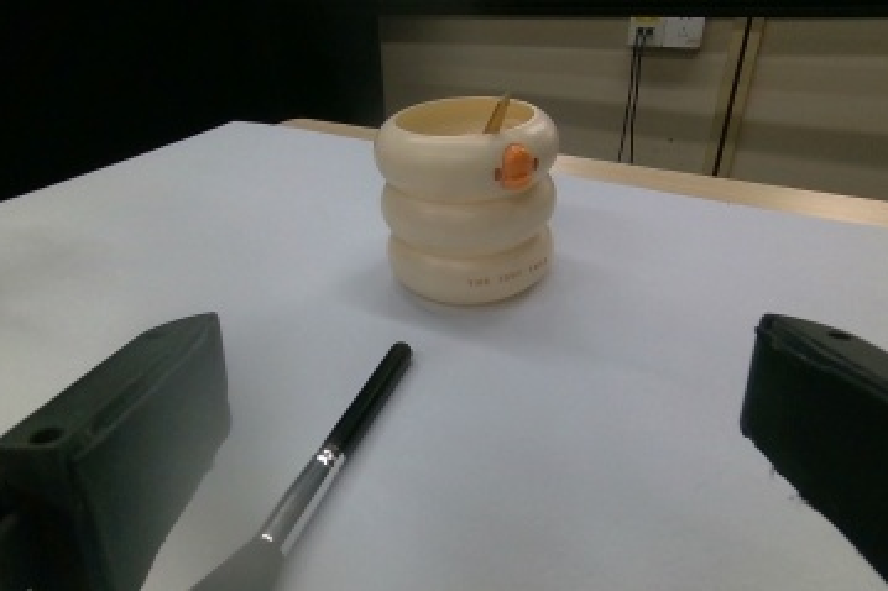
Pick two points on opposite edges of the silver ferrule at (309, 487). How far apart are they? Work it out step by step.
Physical span ≈ 4.1 cm
Opposite edges: (273, 543), (336, 448)
Apparent span = √((336 − 273)² + (543 − 448)²) = 114 px
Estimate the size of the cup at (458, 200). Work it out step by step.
Physical span ≈ 9.7 cm
Opposite edges: (382, 200), (555, 200)
Apparent span = 555 − 382 = 173 px
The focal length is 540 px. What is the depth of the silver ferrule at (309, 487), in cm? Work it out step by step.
Distance from the camera = focal length × physical span ÷ apparent span = 540 × 4.1 ÷ 114 = 19.4 cm
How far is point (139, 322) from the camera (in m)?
0.324
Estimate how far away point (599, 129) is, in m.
1.524
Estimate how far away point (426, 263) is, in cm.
30.6
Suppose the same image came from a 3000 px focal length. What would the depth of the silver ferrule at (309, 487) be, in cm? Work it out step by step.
Distance from the camera = focal length × physical span ÷ apparent span = 3000 × 4.1 ÷ 114 = 107.9 cm
